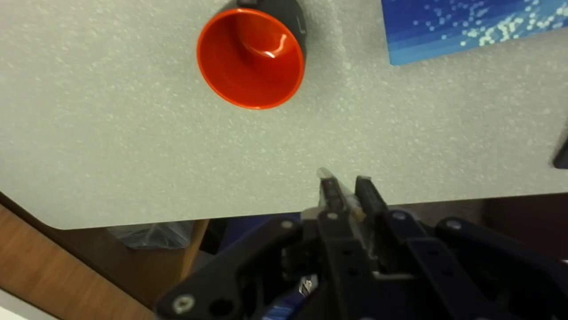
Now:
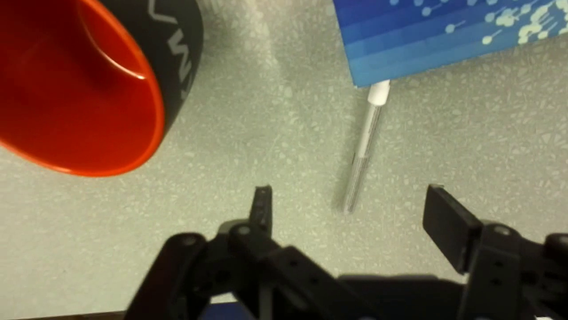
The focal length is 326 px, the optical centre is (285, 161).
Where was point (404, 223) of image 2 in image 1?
[413, 154]
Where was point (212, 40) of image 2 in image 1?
[307, 34]
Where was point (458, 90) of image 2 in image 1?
[451, 68]
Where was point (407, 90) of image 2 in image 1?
[421, 67]
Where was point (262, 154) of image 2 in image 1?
[326, 104]
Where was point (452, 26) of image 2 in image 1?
[445, 36]
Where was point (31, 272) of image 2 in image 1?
[147, 187]
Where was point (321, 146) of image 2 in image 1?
[364, 100]
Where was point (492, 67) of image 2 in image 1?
[472, 55]
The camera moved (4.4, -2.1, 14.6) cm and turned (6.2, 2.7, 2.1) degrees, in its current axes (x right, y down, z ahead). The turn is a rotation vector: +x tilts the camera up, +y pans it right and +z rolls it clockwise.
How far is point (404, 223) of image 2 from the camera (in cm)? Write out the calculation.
Same point in image 1: (413, 154)
Lens distortion: small
Without the rotation = (413, 154) rotated by (-6.2, -2.7, -2.1) degrees = (396, 185)
Parallax in y = 185 − 223 = -38 px
Pixels from centre = 185 − 161 = 24 px
Depth = (focal length × move down − pixels from centre × move ahead) / parallax = (326 × (-2.1) − 24 × 14.6) / (-38) = (-684.6 − 350.4) / (-38) = -1035 / (-38) = 27.2 cm
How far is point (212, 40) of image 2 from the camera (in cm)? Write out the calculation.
Same point in image 1: (307, 34)
Lens distortion: small
Without the rotation = (307, 34) rotated by (-6.2, -2.7, -2.1) degrees = (287, 73)
Parallax in x = 287 − 212 = 75 px
Pixels from centre = 287 − 285 = 2 px
Depth = (focal length × move right − pixels from centre × move ahead) / parallax = (326 × 4.4 − 2 × 14.6) / 75 = (1434.4 − 29.2) / 75 = 1405.2 / 75 = 18.7 cm
